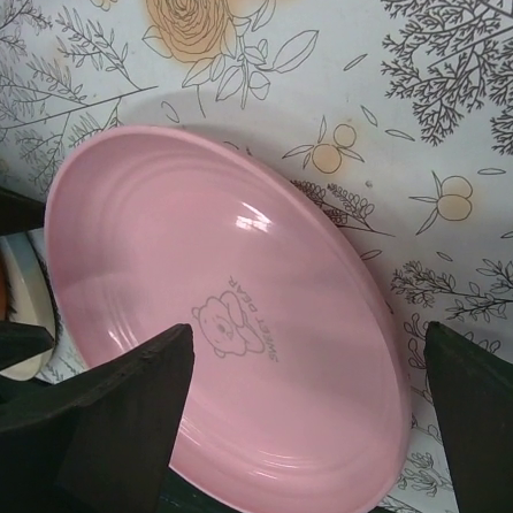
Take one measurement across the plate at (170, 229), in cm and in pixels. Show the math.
Real size ≈ 18.4 cm
Edges: (84, 142), (380, 499)
Size in the image = √((380 − 84)² + (499 − 142)²) = 464 px
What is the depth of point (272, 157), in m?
0.172
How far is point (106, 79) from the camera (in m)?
0.198
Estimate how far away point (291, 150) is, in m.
0.167
